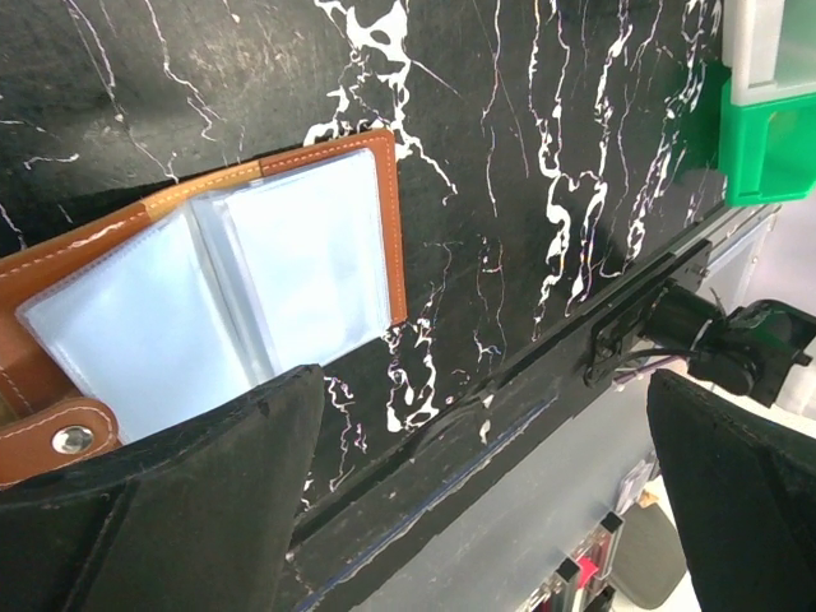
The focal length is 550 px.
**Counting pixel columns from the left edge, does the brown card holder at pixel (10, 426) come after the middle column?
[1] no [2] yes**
1

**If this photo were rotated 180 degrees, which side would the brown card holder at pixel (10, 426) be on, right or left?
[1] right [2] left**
1

